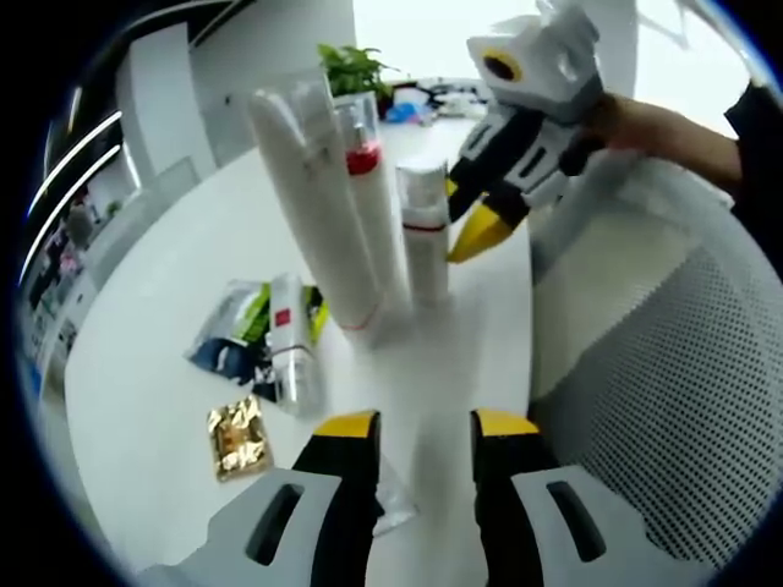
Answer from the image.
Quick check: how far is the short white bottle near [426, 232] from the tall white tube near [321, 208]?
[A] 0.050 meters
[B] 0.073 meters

[B] 0.073 meters

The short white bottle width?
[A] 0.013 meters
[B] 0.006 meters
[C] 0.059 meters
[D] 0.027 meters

[D] 0.027 meters

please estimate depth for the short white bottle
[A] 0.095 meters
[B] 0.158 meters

[B] 0.158 meters

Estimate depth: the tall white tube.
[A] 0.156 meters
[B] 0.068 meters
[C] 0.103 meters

[C] 0.103 meters

